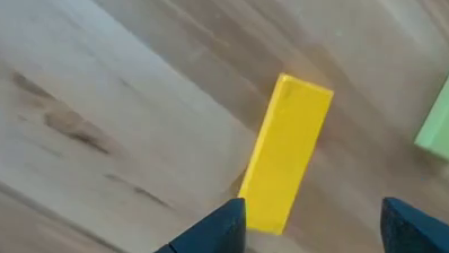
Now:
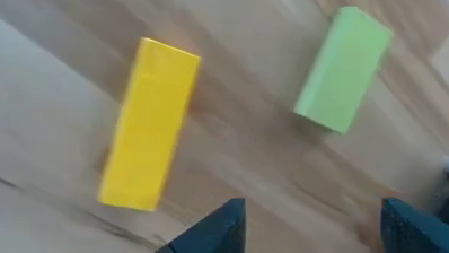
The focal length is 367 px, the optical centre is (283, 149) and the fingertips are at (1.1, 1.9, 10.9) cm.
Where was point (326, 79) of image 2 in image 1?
out of view
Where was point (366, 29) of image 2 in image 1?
out of view
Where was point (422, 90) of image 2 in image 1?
out of view
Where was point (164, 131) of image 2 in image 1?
[294, 161]
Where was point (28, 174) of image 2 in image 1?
[177, 195]
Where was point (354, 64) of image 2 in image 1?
out of view
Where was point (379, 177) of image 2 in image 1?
out of view
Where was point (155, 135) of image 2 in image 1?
[286, 165]
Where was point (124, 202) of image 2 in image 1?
[254, 225]
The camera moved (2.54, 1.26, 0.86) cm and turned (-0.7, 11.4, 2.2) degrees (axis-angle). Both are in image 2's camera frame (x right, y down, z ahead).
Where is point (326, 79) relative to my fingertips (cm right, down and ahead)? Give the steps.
Same point in image 1: out of view, so can't triangulate
Depth ≈ 19.1 cm
Right of the camera = (x - centre x) × depth / focal length = (326 - 283) × 19.1 / 367 = 2.2 cm
Down from the camera = (y - centre y) × depth / focal length = (79 - 149) × 19.1 / 367 = -3.6 cm
From the fingertips = (right, down, depth) - fingertips = (2.2, -3.6, 19.1) - (1.1, 1.9, 10.9) = (1.1, -5.5, 8.2) cm
Between the fingers? no
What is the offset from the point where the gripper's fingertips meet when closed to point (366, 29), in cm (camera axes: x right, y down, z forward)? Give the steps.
Same point in image 1: out of view, so can't triangulate
Depth ≈ 19.3 cm
Right of the camera = (x - centre x) × depth / focal length = (366 - 283) × 19.3 / 367 = 4.4 cm
Down from the camera = (y - centre y) × depth / focal length = (29 - 149) × 19.3 / 367 = -6.3 cm
From the fingertips = (right, down, depth) - fingertips = (4.4, -6.3, 19.3) - (1.1, 1.9, 10.9) = (3.3, -8.2, 8.4) cm
Between the fingers? no
